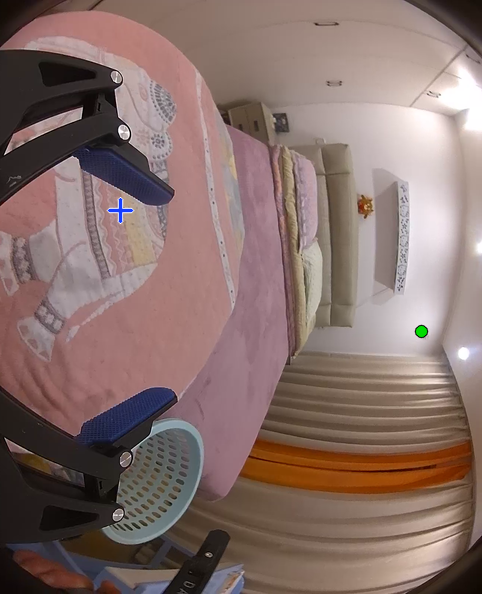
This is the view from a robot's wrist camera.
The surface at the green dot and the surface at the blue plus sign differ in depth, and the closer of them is the surface at the blue plus sign.
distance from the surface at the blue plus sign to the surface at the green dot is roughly 308.7 centimetres
